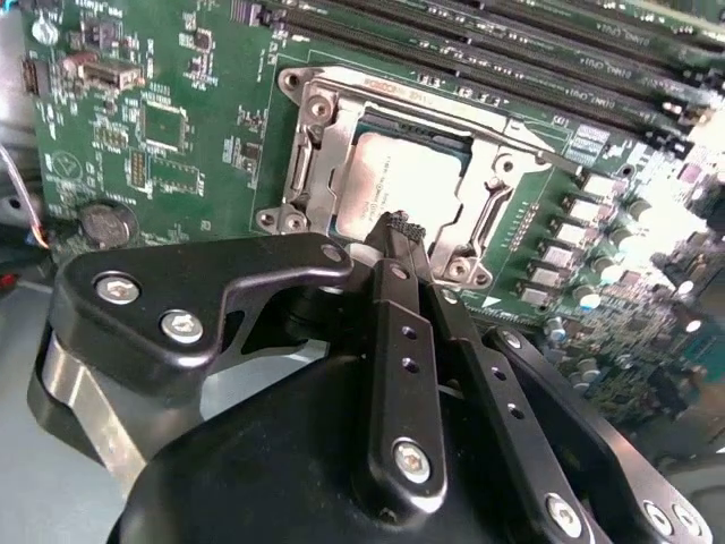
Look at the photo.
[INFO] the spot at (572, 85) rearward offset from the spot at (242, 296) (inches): 2.3
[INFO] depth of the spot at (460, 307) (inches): 4.9
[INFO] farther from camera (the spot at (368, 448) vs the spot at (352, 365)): spot at (352, 365)
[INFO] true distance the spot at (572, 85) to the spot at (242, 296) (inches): 5.1
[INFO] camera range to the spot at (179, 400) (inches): 2.8
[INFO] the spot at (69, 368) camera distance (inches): 2.8
